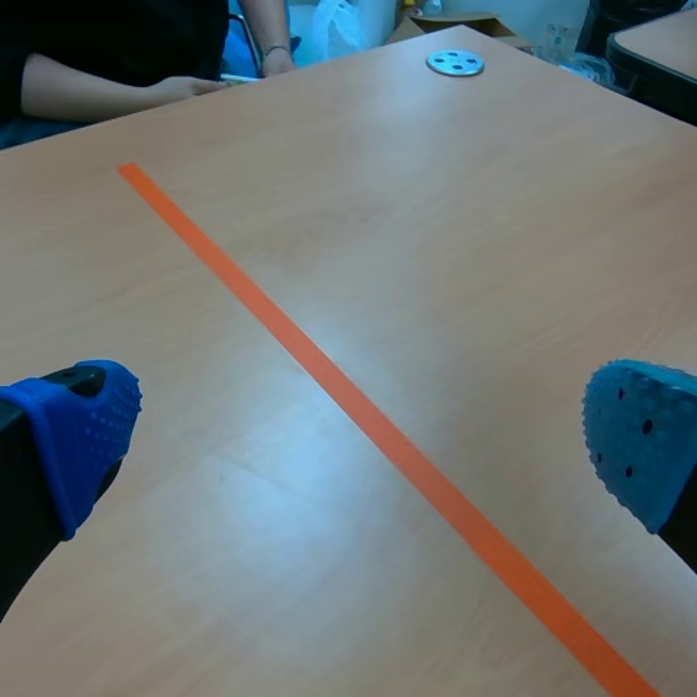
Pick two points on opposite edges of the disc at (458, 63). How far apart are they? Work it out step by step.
Physical span ≈ 8.1 cm
Edge pixels: (426, 63), (484, 63)
Span in pixels = 484 - 426 = 58 px
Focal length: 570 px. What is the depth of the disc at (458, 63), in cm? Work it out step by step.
Distance = focal length × physical span / span in pixels = 570 × 8.1 / 58 = 79.6 cm
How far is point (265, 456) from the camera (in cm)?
35.6
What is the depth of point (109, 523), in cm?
32.3
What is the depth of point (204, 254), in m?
0.48
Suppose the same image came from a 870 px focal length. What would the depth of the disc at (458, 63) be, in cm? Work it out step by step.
Distance = focal length × physical span / span in pixels = 870 × 8.1 / 58 = 121.5 cm
